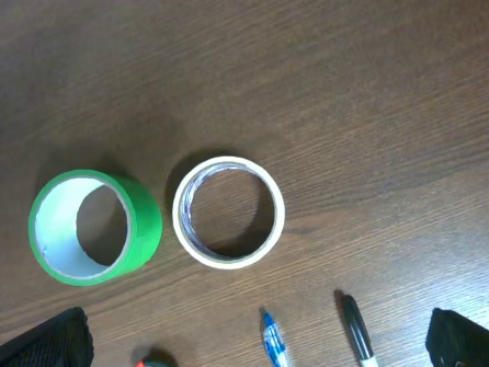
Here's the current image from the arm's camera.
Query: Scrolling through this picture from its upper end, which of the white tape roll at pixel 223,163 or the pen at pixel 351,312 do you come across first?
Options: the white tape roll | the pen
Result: the white tape roll
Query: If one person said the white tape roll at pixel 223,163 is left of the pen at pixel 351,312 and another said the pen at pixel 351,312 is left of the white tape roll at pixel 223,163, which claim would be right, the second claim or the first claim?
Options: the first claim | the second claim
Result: the first claim
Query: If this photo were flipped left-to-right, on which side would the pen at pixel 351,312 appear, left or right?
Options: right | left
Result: left
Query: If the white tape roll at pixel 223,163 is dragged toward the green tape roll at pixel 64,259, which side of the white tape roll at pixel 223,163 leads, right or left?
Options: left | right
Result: left
